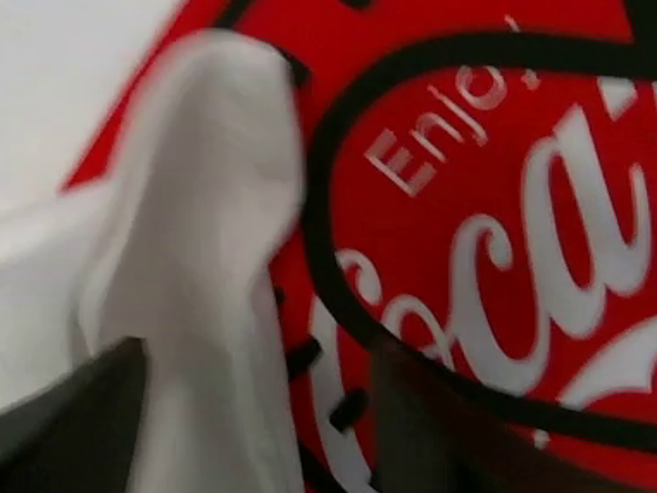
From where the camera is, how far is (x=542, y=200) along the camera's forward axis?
0.15 meters

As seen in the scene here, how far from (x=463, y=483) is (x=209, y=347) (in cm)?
10.0

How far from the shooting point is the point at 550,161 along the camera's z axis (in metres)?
0.14

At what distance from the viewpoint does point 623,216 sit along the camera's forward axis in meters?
0.14

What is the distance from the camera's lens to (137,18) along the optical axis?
0.539 feet

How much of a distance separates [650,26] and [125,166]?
0.367 feet

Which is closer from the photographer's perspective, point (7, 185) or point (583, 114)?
point (583, 114)

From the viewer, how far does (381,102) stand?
15.2 cm

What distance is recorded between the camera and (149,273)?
0.509ft

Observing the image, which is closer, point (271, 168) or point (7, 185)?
point (271, 168)

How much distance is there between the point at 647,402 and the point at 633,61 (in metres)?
0.07

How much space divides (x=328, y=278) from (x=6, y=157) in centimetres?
9.6

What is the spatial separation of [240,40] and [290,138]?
28 mm

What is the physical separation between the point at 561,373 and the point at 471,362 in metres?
0.02

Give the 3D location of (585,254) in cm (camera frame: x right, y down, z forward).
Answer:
(5.4, 0.2, 14.5)

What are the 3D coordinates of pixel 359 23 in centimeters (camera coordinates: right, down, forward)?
(0.7, -4.9, 15.1)

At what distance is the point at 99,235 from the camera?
6.29 inches

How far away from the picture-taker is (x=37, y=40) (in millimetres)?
172

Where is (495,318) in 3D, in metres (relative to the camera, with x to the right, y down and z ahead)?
(0.037, 0.016, 0.152)

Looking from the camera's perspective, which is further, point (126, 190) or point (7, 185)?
point (7, 185)

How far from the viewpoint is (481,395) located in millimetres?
155
